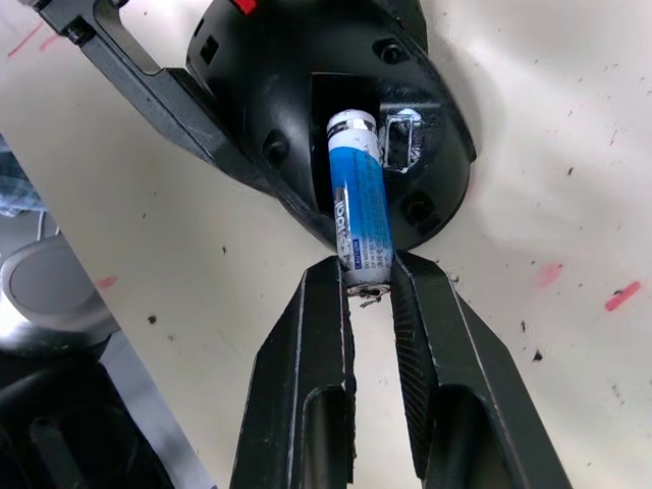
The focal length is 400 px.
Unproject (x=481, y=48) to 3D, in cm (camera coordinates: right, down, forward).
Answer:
(5.1, -6.2, 12.8)

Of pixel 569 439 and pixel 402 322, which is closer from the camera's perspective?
pixel 402 322

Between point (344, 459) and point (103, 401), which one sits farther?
point (103, 401)

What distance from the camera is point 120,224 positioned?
0.154 m

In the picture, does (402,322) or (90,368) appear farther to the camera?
(90,368)

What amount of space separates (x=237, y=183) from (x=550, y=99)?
0.105 m

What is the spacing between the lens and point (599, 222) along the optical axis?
0.115 metres

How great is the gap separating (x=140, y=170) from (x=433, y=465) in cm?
14.2

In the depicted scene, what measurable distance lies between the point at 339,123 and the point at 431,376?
0.071 m

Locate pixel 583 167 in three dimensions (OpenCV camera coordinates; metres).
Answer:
(0.077, -0.022, 0.117)

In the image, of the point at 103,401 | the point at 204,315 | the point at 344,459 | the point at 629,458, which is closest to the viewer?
the point at 344,459

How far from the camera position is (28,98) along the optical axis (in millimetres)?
173

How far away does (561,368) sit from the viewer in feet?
0.373

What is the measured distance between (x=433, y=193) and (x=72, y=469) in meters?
0.260

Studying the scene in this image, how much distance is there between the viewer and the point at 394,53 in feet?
0.357

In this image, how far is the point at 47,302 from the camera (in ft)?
0.939

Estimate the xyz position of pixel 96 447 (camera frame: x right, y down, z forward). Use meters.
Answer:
(-0.143, 0.129, 0.246)

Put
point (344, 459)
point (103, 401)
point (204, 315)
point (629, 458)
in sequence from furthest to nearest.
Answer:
point (103, 401)
point (204, 315)
point (629, 458)
point (344, 459)

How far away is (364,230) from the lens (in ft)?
0.312

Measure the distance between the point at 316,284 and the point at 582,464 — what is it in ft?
0.313

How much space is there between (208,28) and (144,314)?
103 mm

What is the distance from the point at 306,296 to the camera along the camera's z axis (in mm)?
77

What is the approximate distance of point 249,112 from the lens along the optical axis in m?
0.118
